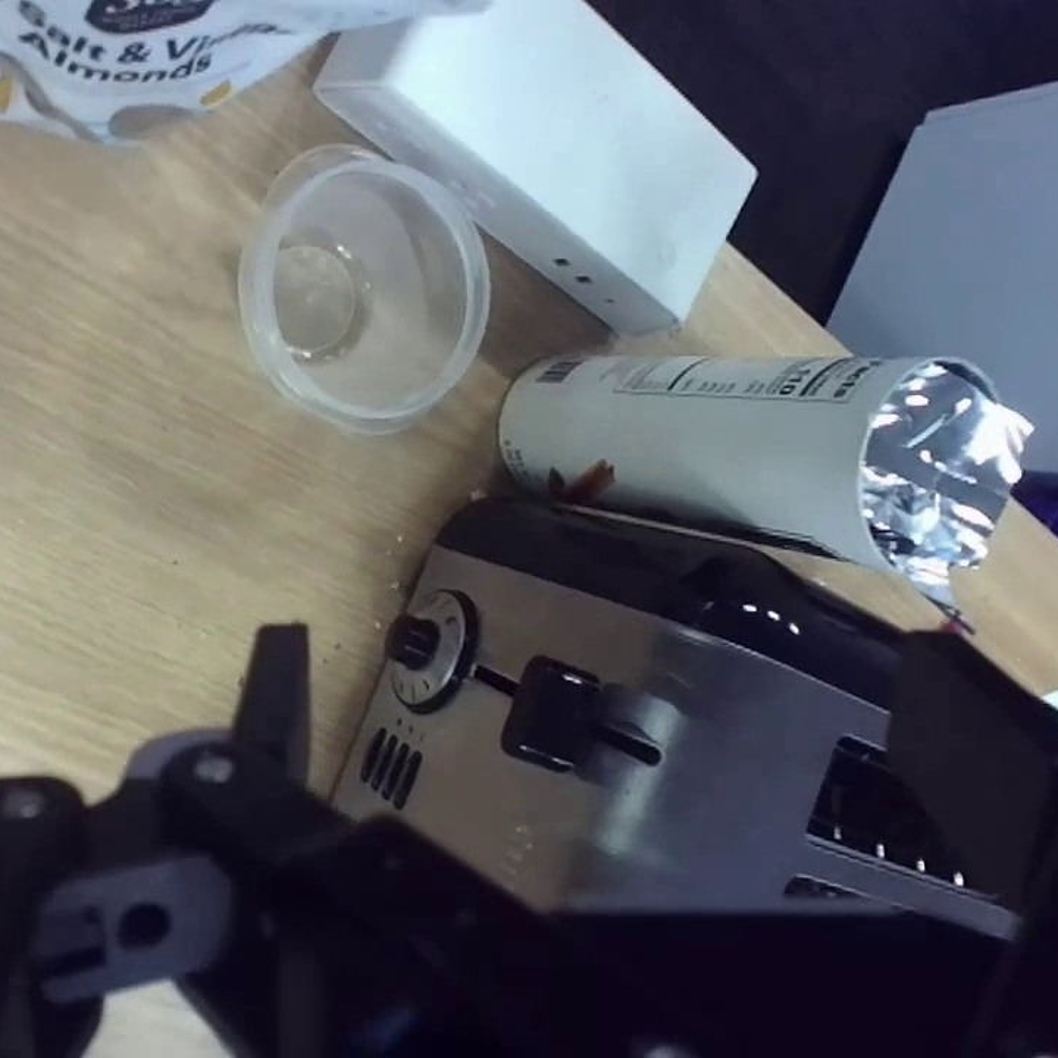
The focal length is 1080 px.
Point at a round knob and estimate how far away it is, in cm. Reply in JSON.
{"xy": [418, 644], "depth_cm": 42.2}
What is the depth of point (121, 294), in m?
0.402
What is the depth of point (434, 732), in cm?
40.5
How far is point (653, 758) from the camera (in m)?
0.326
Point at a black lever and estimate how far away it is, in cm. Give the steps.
Position in the image: (551, 714)
Edges: (538, 764), (573, 667)
Size in the image = √((573 - 538)² + (764 - 667)²) = 103 px
Actual size ≈ 3.2 cm
Distance from the camera = focal length · actual size / size in the image = 1080 · 3.2 / 103 = 33.6 cm
